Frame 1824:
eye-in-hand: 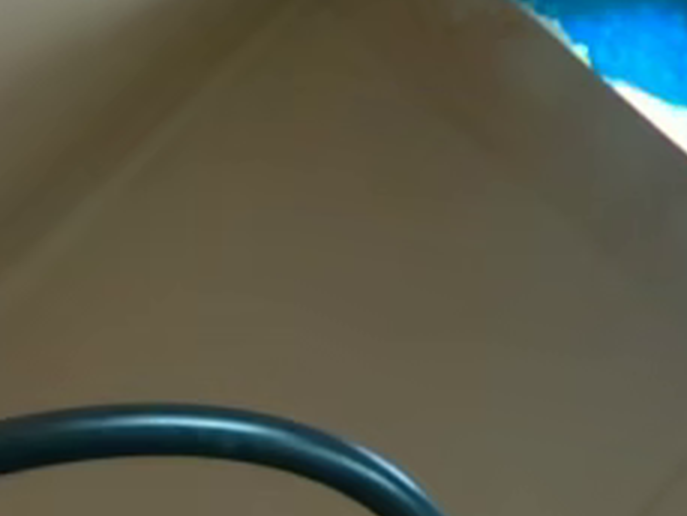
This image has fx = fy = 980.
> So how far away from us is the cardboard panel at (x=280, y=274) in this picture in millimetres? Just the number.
1025
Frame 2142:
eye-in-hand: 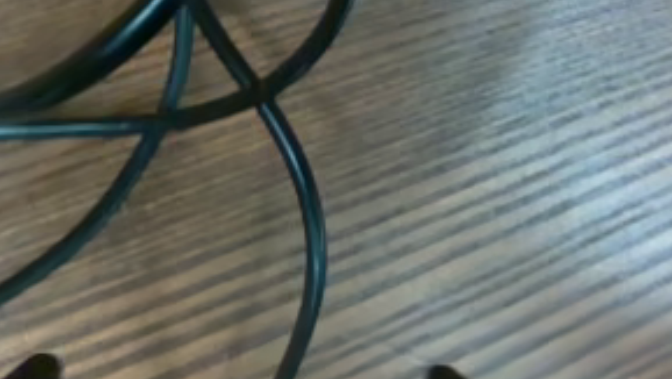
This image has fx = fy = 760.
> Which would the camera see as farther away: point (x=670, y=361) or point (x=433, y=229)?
point (x=670, y=361)
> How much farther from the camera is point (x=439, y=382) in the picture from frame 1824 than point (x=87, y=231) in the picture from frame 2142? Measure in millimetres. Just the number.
840
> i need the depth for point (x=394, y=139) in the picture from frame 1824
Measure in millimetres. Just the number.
1023
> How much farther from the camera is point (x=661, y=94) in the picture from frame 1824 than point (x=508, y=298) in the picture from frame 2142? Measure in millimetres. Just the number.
2263
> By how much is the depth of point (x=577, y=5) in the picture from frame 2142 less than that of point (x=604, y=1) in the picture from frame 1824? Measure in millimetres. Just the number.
2350
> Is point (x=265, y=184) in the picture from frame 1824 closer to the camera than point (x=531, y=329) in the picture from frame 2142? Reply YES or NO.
NO
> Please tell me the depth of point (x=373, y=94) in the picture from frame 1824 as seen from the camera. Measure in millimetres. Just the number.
1034
